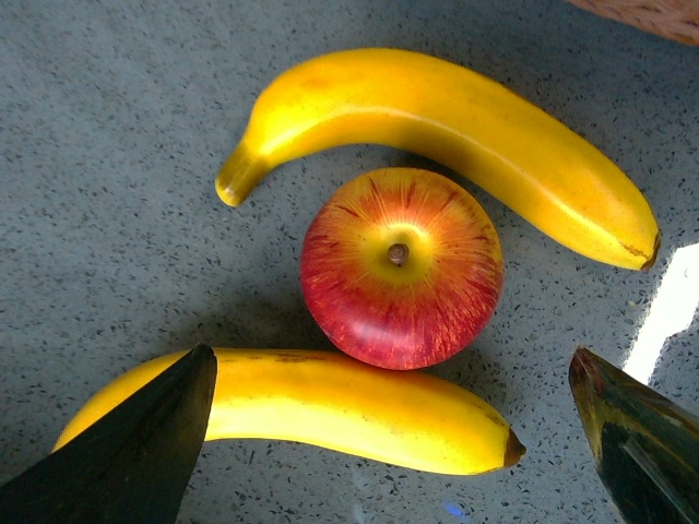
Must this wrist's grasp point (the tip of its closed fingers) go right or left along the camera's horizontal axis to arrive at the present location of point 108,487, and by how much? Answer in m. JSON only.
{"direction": "left", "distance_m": 0.044}

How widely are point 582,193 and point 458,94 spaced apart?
0.066 metres

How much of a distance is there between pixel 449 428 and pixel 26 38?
1.050 feet

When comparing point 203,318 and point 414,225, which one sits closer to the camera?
point 414,225

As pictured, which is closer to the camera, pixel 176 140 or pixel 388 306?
pixel 388 306

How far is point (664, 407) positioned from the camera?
77mm

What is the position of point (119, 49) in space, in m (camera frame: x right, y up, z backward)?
(-0.134, 0.128, -0.252)

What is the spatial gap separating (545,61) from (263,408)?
0.220 m

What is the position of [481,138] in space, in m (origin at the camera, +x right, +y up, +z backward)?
(0.056, 0.055, -0.184)

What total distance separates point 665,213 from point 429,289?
148 millimetres

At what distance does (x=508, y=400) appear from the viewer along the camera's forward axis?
0.638 ft

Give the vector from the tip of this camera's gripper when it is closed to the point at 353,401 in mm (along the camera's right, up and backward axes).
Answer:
(-7, -27, -57)

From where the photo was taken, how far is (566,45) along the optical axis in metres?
0.229

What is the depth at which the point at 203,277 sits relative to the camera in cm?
21.4

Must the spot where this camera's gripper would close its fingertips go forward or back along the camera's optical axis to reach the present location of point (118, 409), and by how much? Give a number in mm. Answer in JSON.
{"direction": "back", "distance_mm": 26}

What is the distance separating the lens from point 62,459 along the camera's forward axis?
65 mm

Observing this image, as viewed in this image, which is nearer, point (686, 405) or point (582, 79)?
point (686, 405)

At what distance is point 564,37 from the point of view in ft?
0.754

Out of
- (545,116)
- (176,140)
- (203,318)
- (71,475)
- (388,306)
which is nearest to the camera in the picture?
(71,475)

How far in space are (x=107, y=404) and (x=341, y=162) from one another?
0.150 meters

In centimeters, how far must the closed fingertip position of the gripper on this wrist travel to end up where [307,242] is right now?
6.5

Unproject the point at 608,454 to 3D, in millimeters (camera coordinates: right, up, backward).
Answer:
(52, -37, -86)

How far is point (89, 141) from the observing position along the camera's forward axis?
23.8cm

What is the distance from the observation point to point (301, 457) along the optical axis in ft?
0.636

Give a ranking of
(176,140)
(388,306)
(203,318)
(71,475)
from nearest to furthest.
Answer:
(71,475) < (388,306) < (203,318) < (176,140)

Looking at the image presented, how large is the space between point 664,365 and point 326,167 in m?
0.182

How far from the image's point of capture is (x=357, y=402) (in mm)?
159
